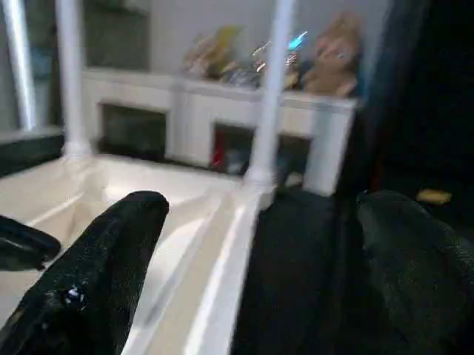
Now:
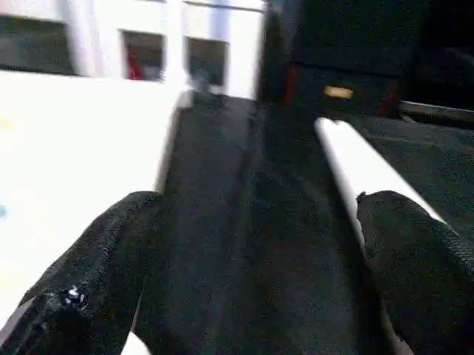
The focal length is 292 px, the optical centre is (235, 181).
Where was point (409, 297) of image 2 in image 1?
on the gripper
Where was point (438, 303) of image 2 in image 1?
on the gripper
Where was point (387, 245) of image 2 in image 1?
on the gripper
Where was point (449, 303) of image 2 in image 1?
on the gripper
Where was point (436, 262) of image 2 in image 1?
on the gripper
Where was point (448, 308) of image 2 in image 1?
on the gripper
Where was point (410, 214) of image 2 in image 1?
on the gripper
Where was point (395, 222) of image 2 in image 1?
on the gripper
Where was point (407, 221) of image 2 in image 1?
on the gripper
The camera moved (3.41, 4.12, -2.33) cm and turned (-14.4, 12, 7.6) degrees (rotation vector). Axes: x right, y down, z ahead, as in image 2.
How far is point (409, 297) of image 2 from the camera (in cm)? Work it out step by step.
Same point in image 1: it moves with the camera, so can't triangulate
Depth ~ 6.8 cm
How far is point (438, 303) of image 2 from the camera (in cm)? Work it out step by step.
Same point in image 1: it moves with the camera, so can't triangulate
Depth ~ 6.2 cm
